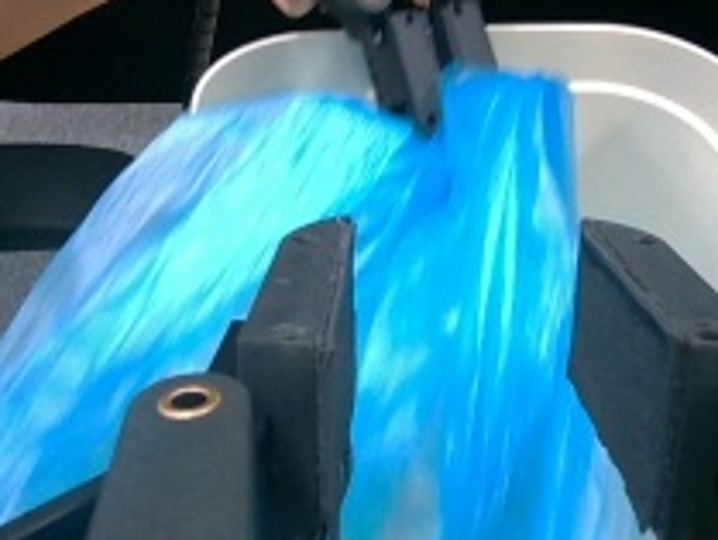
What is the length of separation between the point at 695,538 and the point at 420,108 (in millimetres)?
129

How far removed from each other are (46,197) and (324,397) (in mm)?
482

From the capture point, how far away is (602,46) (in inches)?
9.42

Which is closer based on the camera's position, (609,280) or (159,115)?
(609,280)

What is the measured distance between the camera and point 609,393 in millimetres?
90

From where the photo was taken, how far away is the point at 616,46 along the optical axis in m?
0.239

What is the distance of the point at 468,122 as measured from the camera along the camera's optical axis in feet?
0.590

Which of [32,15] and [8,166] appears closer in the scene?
[32,15]

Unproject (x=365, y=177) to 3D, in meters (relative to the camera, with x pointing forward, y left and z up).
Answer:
(0.181, -0.002, 0.023)

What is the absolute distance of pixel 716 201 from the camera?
0.761ft

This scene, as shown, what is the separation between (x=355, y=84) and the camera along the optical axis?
0.235 m

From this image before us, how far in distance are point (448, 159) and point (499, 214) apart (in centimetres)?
2.1

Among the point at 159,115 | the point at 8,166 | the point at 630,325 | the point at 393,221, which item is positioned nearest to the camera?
the point at 630,325

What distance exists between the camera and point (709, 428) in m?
0.074

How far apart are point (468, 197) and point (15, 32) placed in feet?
0.919

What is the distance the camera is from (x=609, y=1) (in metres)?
1.445

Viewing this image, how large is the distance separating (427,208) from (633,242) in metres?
0.080

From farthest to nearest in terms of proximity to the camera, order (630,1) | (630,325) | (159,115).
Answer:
(159,115)
(630,1)
(630,325)

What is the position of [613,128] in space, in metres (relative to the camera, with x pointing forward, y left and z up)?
(0.258, -0.090, 0.050)

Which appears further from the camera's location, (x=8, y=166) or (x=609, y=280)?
(x=8, y=166)

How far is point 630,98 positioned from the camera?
0.814 feet

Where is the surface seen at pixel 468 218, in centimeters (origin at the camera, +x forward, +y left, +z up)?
(16.6, -2.5, 1.2)
